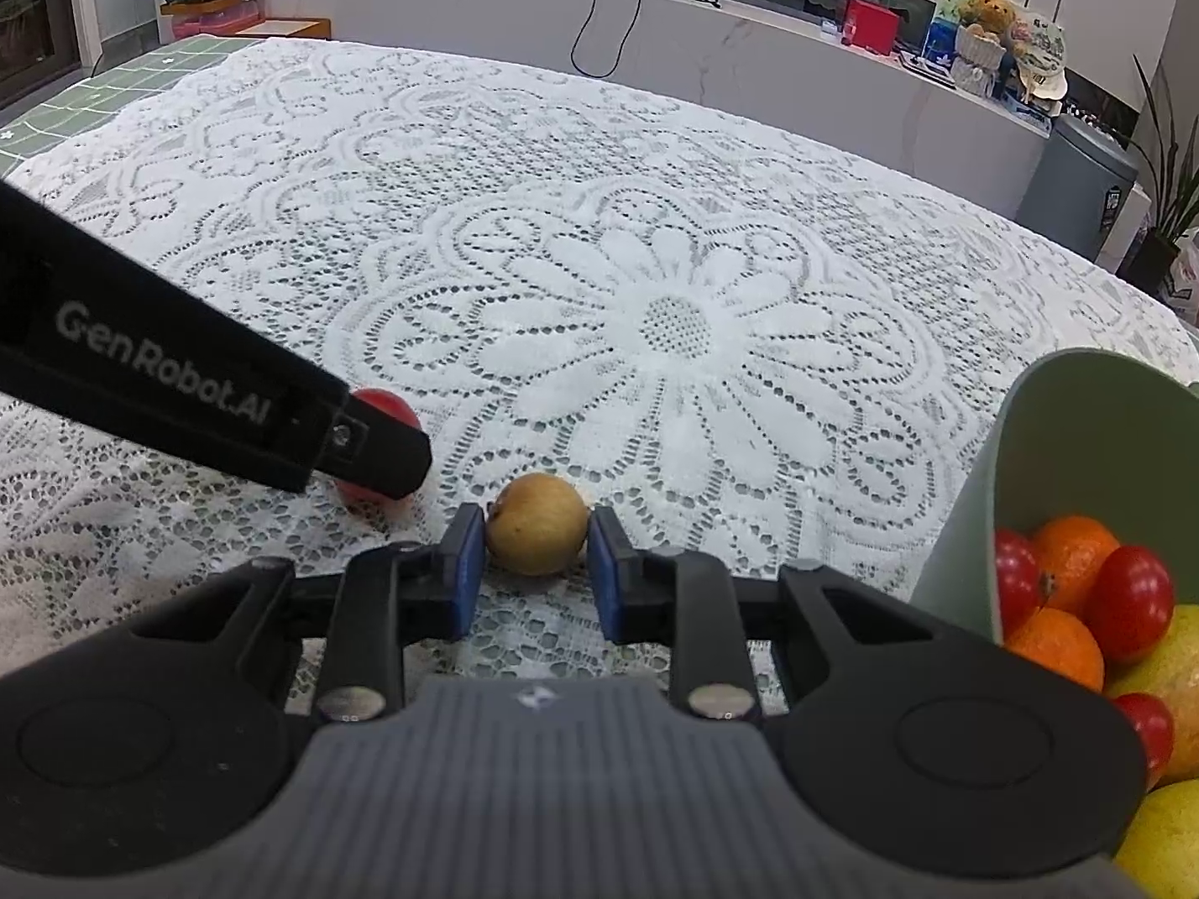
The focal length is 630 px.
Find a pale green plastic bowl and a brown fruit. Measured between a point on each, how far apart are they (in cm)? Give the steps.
Pale green plastic bowl: pixel (1072, 408), depth ≈ 12.8 cm
Brown fruit: pixel (540, 518), depth ≈ 13.6 cm
Difference across the image ≈ 15.1 cm
Depth difference = 13.6 − 12.8 = 0.8 cm
Distance = √(difference across the image² + depth difference²) = √(15.1² + 0.8²) = 15.1 cm
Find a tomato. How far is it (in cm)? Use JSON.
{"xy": [1016, 563], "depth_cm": 11.0}
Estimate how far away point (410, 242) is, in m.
0.268
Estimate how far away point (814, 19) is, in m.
1.425
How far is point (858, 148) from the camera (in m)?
1.384
